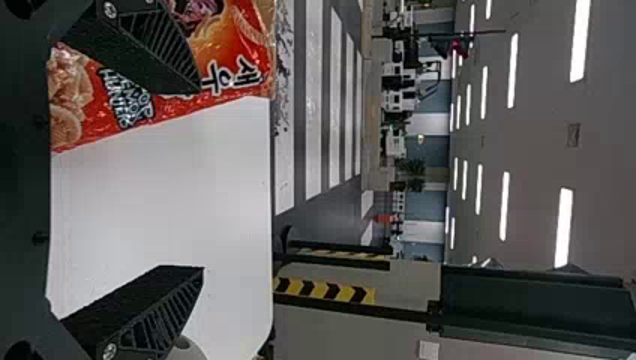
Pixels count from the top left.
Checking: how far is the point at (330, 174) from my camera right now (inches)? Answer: About 162.1 in.
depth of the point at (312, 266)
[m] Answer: About 2.846 m.
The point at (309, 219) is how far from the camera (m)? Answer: About 3.392 m.
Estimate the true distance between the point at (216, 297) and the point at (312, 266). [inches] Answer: About 95.9 in.
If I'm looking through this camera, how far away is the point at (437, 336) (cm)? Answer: About 213.4 cm.
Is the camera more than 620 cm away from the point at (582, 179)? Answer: No.
